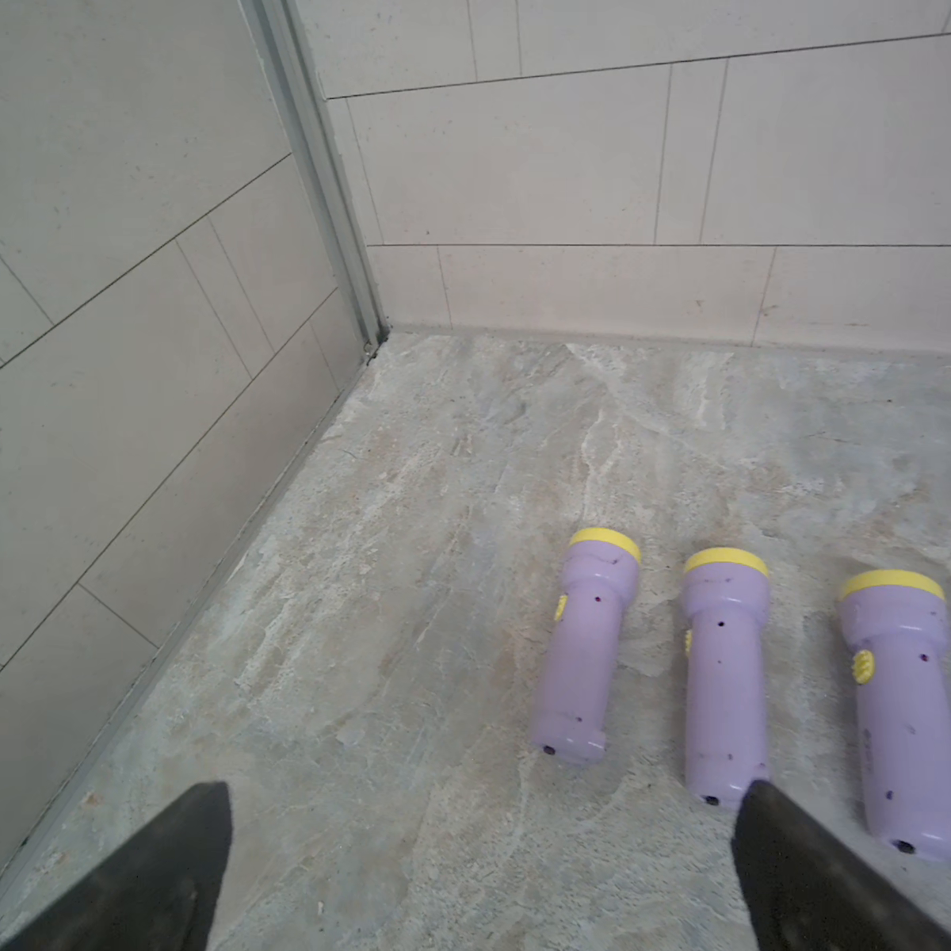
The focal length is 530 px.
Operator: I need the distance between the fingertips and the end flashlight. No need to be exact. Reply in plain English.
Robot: Around 195 mm to the end flashlight.
